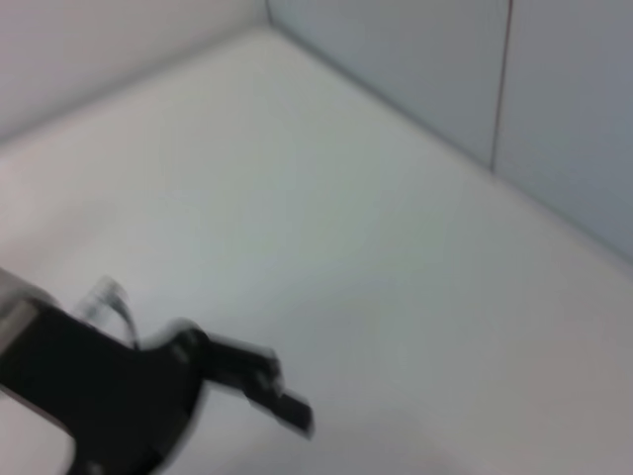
Query: So which is further, the surface at (177, 455) or the surface at (62, 408)?
Result: The surface at (177, 455)
Query: The surface at (20, 399) vs the surface at (612, 180), which is nearer the lens?
Result: The surface at (20, 399)
Query: Is the surface at (541, 237) nearer to the camera than the surface at (186, 142), or the other way round?
Result: The surface at (541, 237)
Query: Distance of the surface at (271, 254) from the lens?
Result: 521 mm
Query: For the log: distance between the surface at (612, 180) and the surface at (186, 142)?
Result: 417 mm
Query: How far would I have to move to get from the surface at (20, 399) to the surface at (271, 254) in a straight line?
Result: 268 mm
Query: How long would a straight line from the surface at (177, 455) to the surface at (541, 237) be?
Result: 327 mm
